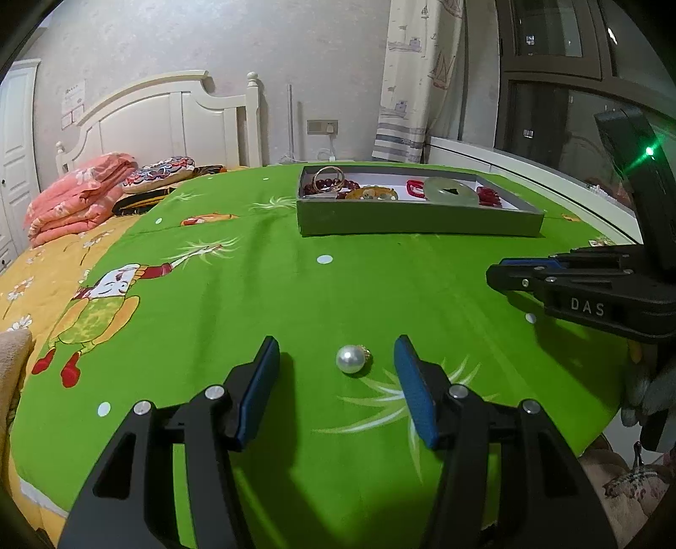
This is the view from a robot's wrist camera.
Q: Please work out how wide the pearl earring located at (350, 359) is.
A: Roughly 1.4 cm.
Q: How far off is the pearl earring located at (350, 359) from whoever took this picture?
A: Roughly 11.6 cm.
